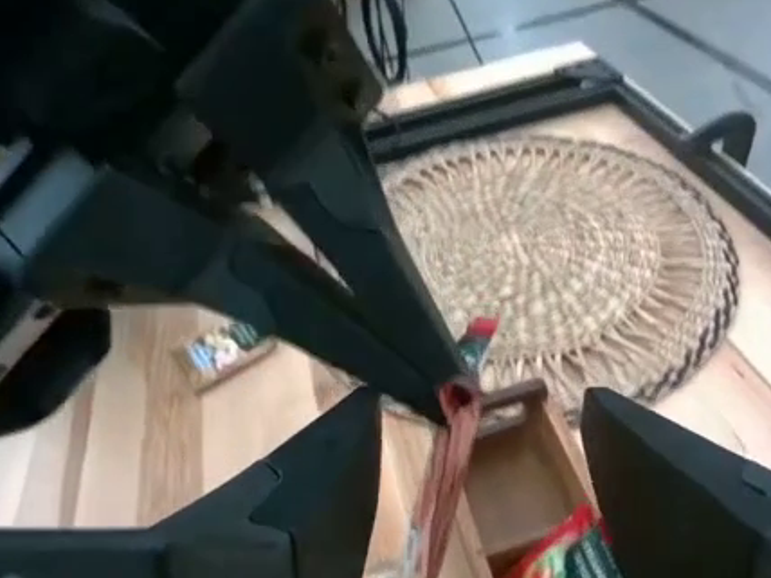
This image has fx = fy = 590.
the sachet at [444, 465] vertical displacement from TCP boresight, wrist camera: Down 13 millimetres.
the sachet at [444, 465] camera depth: 114 millimetres.
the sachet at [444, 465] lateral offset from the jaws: Left 7 millimetres.
